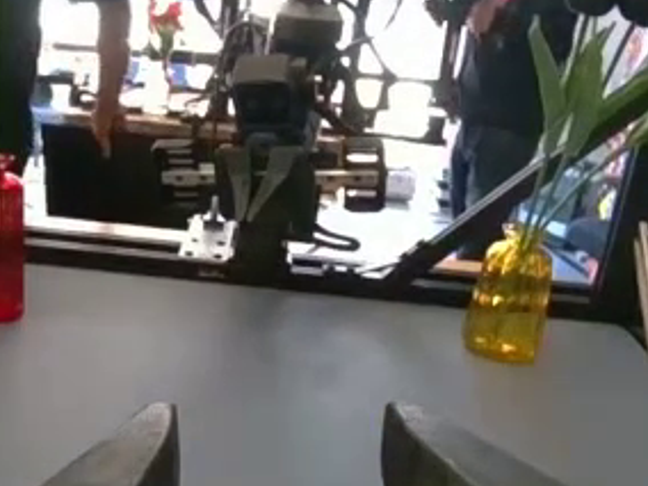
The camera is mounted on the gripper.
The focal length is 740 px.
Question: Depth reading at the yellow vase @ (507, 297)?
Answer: 646mm

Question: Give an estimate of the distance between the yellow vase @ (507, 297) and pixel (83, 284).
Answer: 382mm

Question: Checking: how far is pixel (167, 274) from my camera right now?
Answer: 744mm

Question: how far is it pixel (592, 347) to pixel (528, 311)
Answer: 108mm

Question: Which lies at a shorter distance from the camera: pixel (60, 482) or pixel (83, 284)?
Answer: pixel (60, 482)

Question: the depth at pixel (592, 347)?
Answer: 714mm

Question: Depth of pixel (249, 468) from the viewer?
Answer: 422mm

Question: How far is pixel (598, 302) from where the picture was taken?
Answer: 796mm

